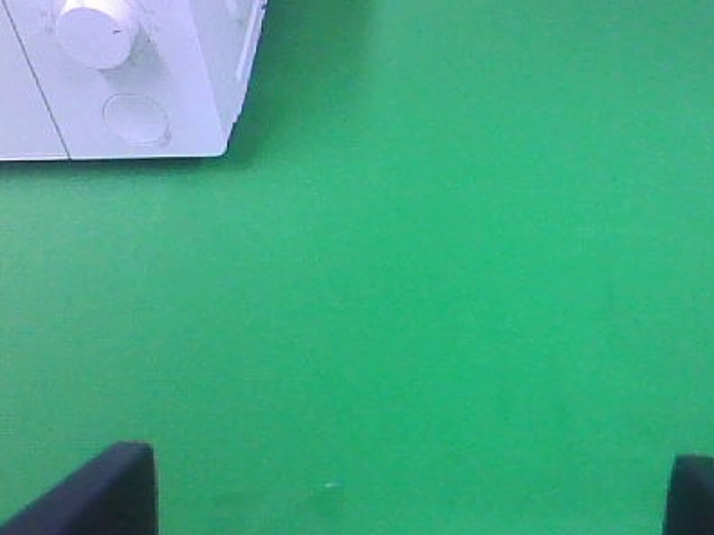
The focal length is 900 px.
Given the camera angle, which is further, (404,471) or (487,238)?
(487,238)

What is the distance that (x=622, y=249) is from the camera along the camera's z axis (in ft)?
1.564

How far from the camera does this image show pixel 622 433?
0.402 metres

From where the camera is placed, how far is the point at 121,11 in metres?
0.451

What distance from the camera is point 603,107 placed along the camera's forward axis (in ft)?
1.832

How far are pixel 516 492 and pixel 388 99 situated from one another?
285 mm

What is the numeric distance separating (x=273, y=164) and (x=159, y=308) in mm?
120

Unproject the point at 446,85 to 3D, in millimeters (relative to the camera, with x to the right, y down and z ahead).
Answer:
(58, -118, 584)

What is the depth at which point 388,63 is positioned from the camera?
605 millimetres

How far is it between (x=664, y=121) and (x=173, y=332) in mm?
317

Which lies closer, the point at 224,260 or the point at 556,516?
the point at 556,516

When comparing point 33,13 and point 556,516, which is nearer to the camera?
point 556,516

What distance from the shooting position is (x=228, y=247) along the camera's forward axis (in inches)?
19.66

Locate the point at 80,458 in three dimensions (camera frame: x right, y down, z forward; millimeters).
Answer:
(-124, 86, 418)

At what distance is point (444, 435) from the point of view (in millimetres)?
409

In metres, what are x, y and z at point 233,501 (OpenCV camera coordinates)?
(-0.053, 0.102, 0.397)

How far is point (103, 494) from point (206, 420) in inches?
13.14

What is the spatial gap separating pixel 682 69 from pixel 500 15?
13.3cm

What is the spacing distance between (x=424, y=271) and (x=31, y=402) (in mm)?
203

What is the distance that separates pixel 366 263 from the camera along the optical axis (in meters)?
0.484

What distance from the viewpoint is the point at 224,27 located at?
518 mm
